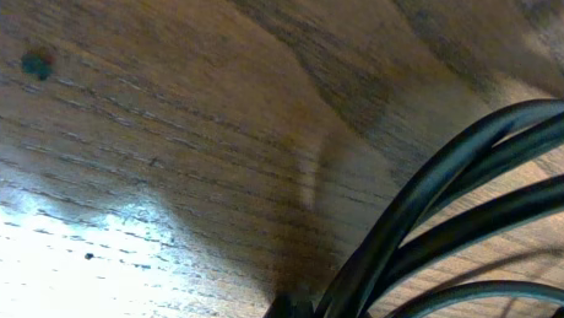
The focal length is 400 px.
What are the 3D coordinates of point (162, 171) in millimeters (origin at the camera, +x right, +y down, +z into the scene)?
(-19, 2, 66)

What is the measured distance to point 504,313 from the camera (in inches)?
5.05

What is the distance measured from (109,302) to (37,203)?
0.027m

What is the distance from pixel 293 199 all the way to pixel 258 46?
3.0 centimetres

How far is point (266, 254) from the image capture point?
0.083 metres

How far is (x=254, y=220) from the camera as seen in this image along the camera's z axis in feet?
0.252

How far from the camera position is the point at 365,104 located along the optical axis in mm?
68

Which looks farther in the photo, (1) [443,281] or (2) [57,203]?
(1) [443,281]

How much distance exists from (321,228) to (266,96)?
0.033 meters

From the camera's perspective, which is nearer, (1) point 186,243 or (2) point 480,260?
(1) point 186,243

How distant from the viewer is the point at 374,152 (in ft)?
0.244

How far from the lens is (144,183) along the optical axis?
0.067 metres

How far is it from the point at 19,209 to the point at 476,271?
0.108 metres

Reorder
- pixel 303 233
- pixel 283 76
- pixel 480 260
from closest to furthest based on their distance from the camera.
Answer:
pixel 283 76 → pixel 303 233 → pixel 480 260

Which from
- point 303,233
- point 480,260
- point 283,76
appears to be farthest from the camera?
point 480,260

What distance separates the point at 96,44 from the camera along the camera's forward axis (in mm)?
54

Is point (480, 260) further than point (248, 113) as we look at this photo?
Yes

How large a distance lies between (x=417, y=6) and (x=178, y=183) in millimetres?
47

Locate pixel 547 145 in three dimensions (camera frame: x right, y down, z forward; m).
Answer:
(0.053, -0.003, 0.075)

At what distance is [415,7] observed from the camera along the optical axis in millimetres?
60

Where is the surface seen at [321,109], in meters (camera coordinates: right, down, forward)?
(0.007, -0.008, 0.067)

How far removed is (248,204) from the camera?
7.4 cm
